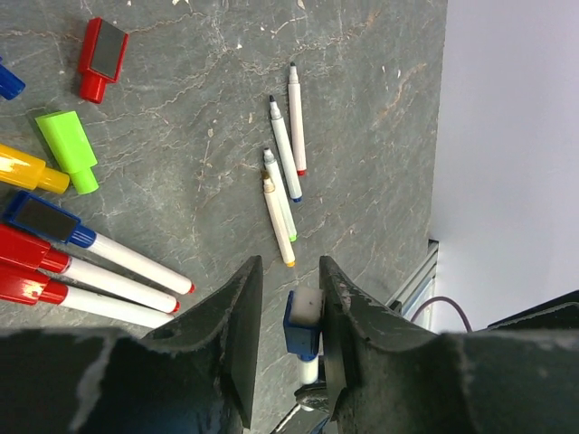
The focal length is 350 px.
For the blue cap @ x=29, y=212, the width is 1.3 cm.
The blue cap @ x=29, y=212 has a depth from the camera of 13.7 cm.
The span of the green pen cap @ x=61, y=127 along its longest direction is 3.5 cm.
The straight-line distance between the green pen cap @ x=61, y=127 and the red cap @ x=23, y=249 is 5.0 cm.
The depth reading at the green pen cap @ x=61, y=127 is 14.0 cm.
